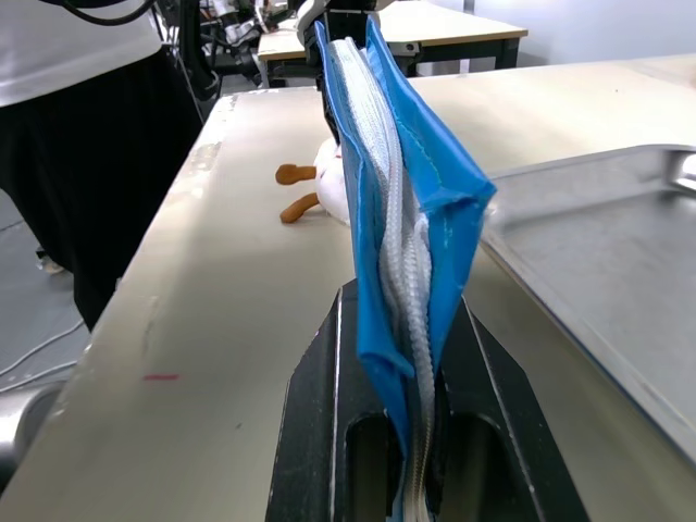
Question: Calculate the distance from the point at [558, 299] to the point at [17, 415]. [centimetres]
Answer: About 34.4 cm.

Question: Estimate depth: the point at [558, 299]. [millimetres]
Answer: About 202 mm.

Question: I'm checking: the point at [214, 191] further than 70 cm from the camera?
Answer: no

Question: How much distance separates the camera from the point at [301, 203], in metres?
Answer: I'd say 0.308 m.

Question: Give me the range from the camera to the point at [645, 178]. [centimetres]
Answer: I'd estimate 30.1 cm.

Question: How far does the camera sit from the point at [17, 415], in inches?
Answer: 11.2 in, roughly.

